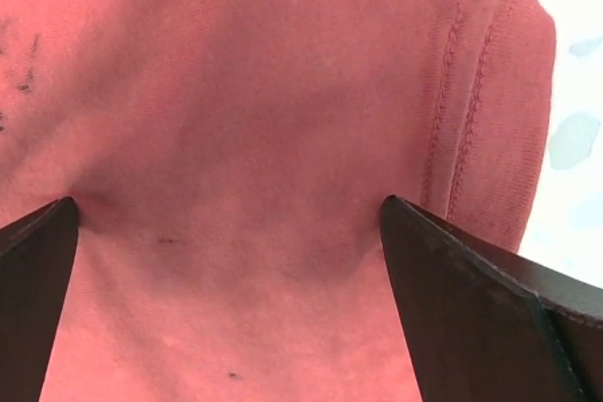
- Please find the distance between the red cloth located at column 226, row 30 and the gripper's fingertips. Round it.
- 5 centimeters.
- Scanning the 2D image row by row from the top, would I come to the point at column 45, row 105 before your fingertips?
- Yes.
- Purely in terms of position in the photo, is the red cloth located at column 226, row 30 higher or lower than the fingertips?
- Higher.
